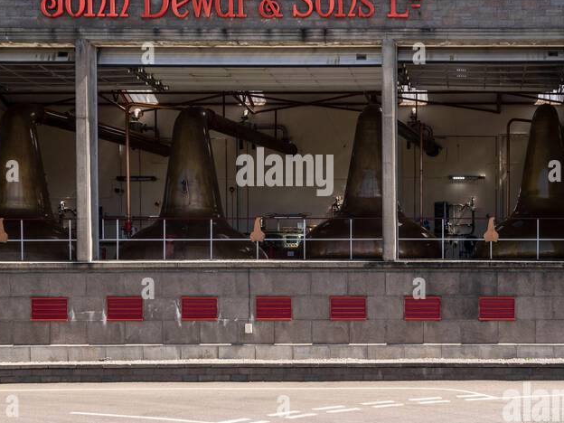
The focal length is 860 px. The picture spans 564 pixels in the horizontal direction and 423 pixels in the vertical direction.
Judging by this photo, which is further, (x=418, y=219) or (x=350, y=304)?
(x=418, y=219)

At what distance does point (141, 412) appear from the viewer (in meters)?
14.5

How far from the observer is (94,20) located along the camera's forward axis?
66.1ft

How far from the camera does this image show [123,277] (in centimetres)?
1988

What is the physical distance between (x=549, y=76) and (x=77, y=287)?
49.0 feet

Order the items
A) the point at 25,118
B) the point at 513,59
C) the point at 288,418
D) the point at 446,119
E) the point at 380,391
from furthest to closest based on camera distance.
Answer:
the point at 446,119 → the point at 25,118 → the point at 513,59 → the point at 380,391 → the point at 288,418

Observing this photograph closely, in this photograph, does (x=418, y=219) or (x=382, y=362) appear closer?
(x=382, y=362)

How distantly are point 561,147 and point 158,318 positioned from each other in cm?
1350

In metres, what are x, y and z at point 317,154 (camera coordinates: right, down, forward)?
(1.35, -2.16, 32.41)

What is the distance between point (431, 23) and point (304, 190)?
13145mm

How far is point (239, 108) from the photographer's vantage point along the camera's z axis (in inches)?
1260

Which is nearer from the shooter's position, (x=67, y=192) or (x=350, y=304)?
(x=350, y=304)

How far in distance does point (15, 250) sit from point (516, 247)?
43.6 feet

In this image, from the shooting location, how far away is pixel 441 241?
2230cm

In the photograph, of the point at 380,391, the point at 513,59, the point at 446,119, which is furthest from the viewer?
the point at 446,119

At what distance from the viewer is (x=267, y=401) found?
16.0 meters

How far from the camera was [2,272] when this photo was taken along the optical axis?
19828 mm

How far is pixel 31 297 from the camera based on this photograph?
19.8 m

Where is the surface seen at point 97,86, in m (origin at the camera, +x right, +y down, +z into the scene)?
(-4.74, -3.21, 22.14)

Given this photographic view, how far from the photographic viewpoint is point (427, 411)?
14355 mm

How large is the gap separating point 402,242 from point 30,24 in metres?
10.8

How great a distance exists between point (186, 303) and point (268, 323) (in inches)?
77.2

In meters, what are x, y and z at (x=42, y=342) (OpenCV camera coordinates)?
(-5.51, 3.00, 19.79)
